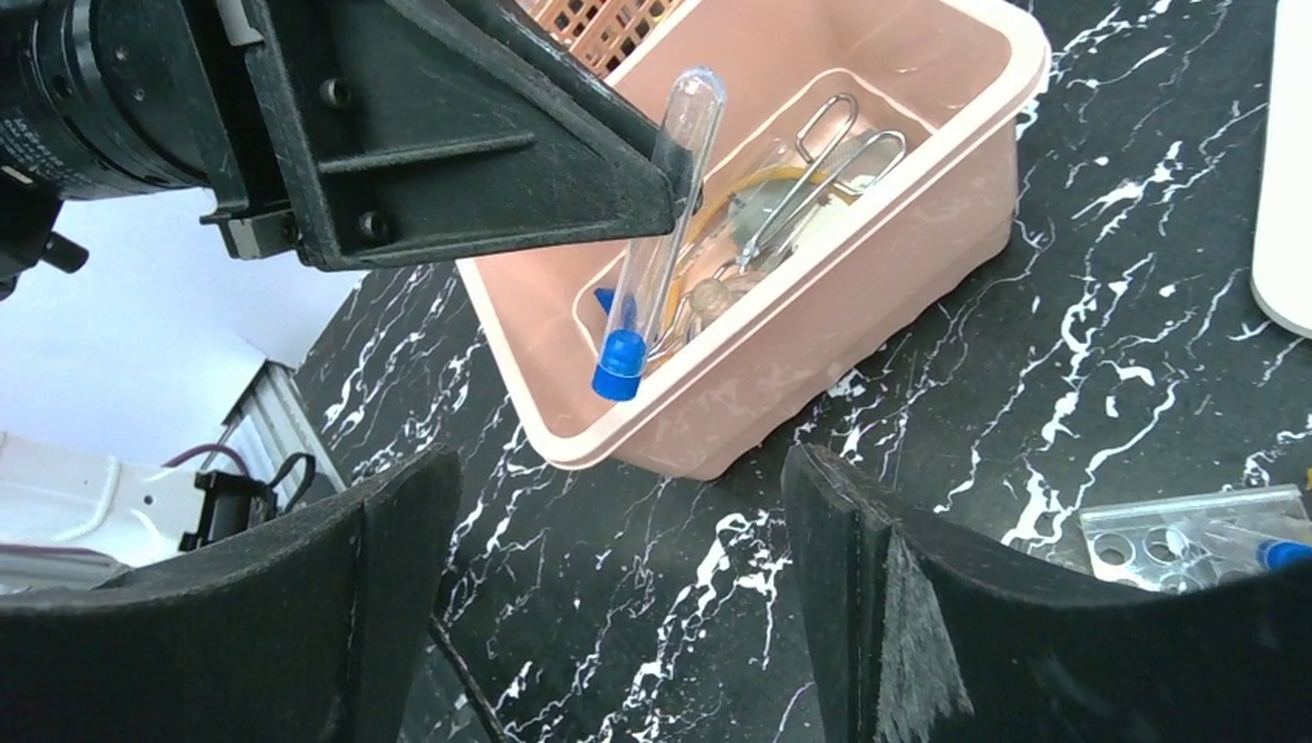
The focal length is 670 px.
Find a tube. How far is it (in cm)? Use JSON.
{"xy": [695, 109], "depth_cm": 14.4}
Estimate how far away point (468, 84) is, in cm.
14.6
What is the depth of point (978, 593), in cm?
6.4
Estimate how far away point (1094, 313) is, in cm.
35.3
